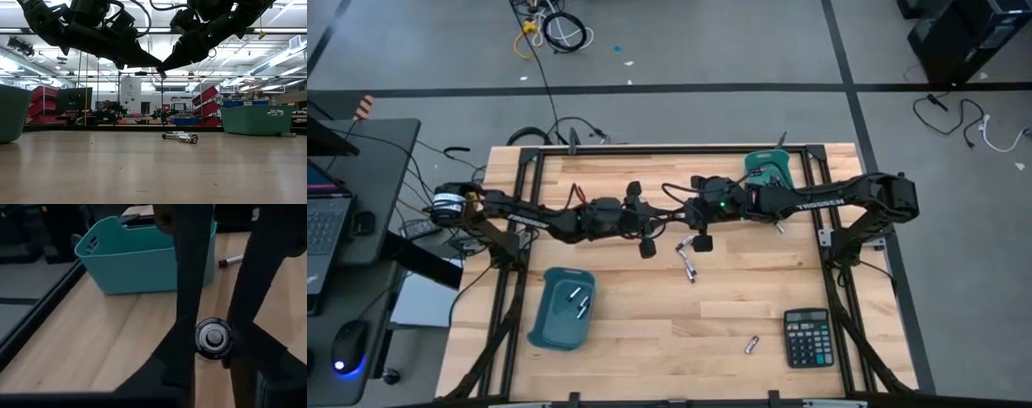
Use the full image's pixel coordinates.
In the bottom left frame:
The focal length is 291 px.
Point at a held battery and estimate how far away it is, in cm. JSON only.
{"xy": [212, 336], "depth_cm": 9.8}
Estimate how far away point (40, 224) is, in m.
2.32
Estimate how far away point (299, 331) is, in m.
0.32
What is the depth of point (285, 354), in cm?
7.3
